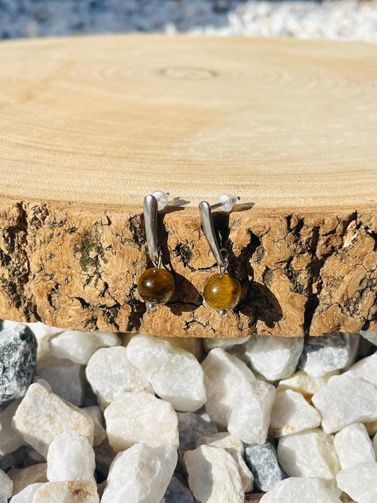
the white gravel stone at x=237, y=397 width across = 2.0 cm.
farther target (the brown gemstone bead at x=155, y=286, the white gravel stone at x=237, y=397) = The white gravel stone.
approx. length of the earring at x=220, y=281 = 3.1 cm.
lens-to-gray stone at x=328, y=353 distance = 26.7 cm.
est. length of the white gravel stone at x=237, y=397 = 3.2 cm.
